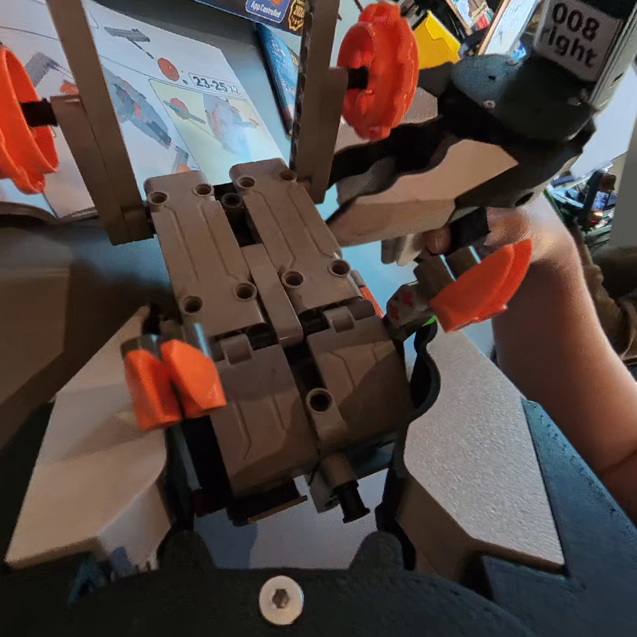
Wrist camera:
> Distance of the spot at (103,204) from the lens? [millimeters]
123 millimeters
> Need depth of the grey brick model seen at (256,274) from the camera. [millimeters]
117 millimeters
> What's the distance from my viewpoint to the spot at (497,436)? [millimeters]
80 millimeters
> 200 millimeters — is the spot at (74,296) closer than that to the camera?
yes
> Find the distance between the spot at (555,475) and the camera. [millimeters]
72 millimeters
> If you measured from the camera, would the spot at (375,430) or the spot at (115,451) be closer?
the spot at (115,451)
